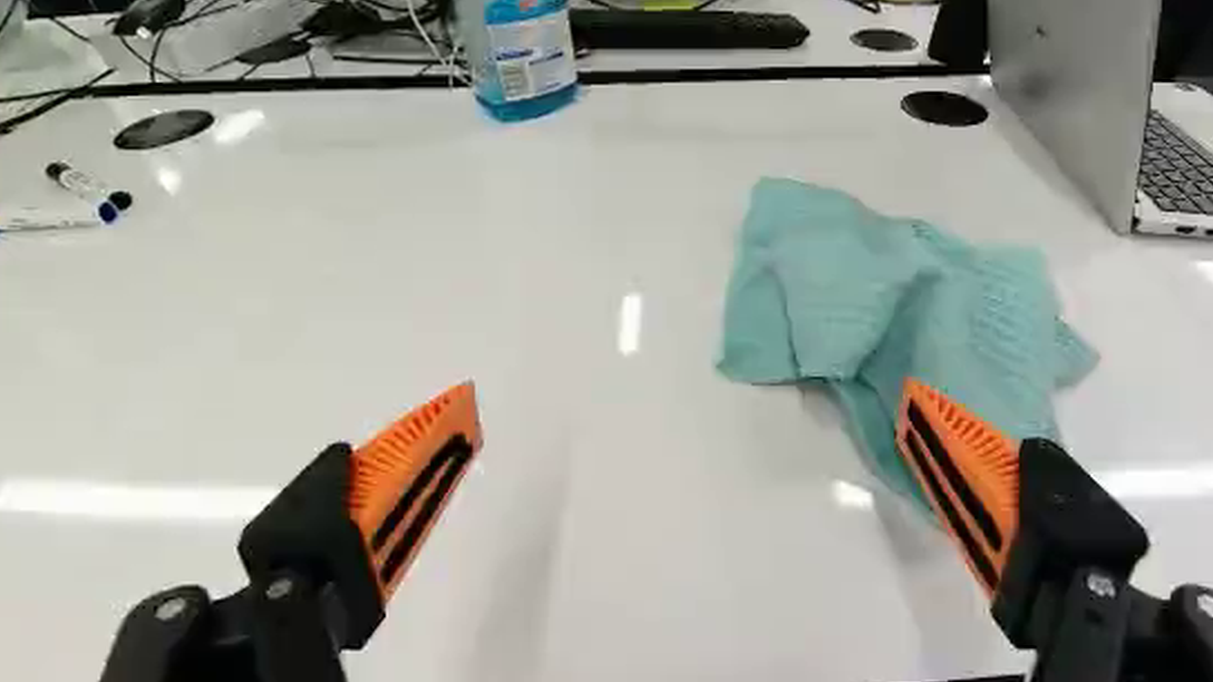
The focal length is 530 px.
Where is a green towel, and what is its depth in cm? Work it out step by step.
Pixel: (897, 306)
Endpoints: (723, 304), (1053, 401)
Apparent span = sqrt((1053 - 723)**2 + (401 - 304)**2) = 344 px
Physical span ~ 17.1 cm
Distance = focal length * physical span / apparent span = 530 * 17.1 / 344 = 26.3 cm
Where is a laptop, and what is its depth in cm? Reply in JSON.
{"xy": [1075, 39], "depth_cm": 39.9}
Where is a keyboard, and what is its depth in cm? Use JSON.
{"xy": [690, 30], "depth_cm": 70.1}
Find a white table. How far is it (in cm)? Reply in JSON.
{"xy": [598, 582], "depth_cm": 21.9}
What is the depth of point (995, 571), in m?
0.124
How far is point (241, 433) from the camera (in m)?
0.273
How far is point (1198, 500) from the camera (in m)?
0.243
